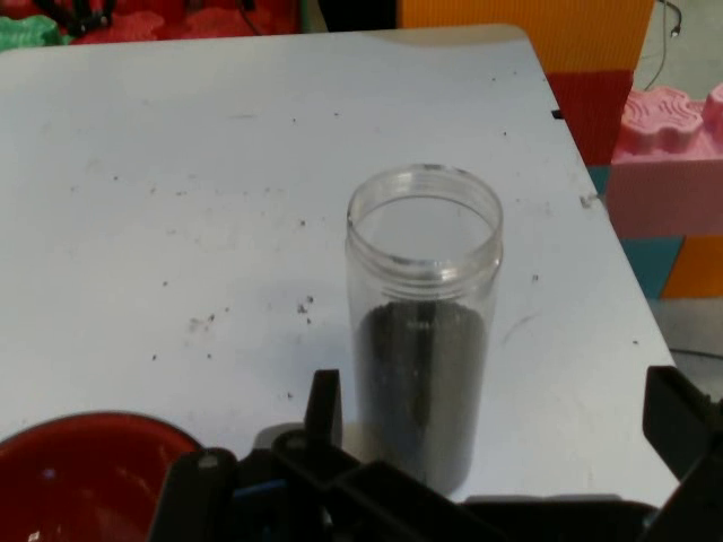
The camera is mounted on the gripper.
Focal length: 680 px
point (176, 28) camera range: 0.92m
direct distance point (470, 491)–point (176, 28): 0.77m
point (534, 221) observed depth: 0.53m
camera-to-point (470, 491) distance: 0.38m
